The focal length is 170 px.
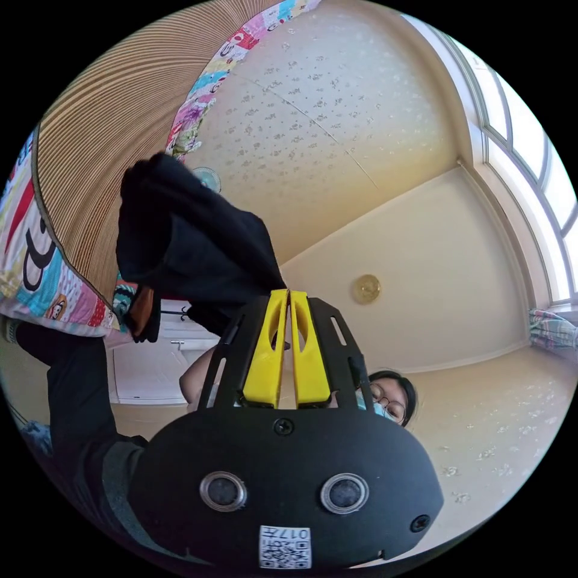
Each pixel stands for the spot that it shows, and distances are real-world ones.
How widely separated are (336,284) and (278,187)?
1714 mm

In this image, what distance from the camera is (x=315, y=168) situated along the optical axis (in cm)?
166.3

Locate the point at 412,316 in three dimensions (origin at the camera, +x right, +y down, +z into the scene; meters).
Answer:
(1.558, 0.273, 1.843)

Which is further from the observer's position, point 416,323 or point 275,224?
point 275,224

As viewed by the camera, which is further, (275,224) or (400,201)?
(275,224)

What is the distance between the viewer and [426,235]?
1.665 metres

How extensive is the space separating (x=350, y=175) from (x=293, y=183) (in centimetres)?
73.8

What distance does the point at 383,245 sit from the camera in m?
2.147

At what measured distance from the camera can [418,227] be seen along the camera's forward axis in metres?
1.739

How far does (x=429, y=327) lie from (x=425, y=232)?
1.200m

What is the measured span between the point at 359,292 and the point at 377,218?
46.07 inches

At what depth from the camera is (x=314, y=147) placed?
1.402m

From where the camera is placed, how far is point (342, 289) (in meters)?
2.639

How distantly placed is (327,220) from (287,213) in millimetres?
666

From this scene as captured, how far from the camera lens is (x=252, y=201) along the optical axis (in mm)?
2078

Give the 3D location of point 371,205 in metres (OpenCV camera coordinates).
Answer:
(1.243, -1.369, 2.217)

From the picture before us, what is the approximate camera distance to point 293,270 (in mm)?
3556

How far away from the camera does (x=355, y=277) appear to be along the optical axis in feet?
8.131

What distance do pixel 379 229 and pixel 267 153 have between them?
180.9 centimetres

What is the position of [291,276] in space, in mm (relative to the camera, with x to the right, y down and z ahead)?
(22, -390, 3580)
